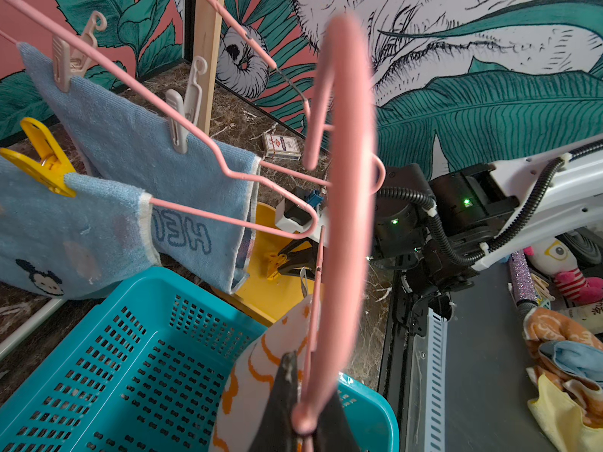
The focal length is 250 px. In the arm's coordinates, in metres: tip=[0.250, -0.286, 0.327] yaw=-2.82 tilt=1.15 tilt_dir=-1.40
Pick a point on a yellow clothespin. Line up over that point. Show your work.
Yellow clothespin: pixel (49, 170)
Spot straight below the gripper: (220, 409)
Gap right in the picture ≈ -0.145 m
Gap up in the picture ≈ 0.101 m
Picture right, in the arm's axes = (cos(yaw), sin(yaw)) = (cos(-2.82), sin(-2.82)) = (-0.949, -0.316)
Picture up, in the arm's axes = (-sin(yaw), cos(yaw)) = (0.316, -0.949)
Move = gap right · picture right + gap up · picture up = -0.145 · (-0.949, -0.316) + 0.101 · (0.316, -0.949) = (0.170, -0.050) m
New position = tip + move = (0.250, -0.286) + (0.170, -0.050) = (0.420, -0.336) m
Length of the move = √(0.170² + (-0.050)²) = 0.177 m
Lined up before moving (within 0.02 m)? 0.177 ≥ 0.02, so no
